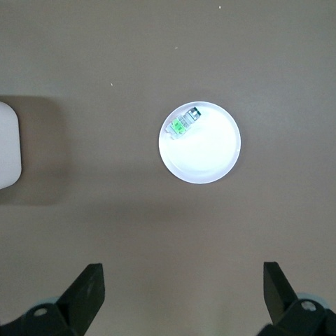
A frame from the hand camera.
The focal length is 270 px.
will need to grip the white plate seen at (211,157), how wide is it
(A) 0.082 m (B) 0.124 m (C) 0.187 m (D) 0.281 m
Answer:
C
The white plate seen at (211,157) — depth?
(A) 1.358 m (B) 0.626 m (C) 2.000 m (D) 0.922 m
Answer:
B
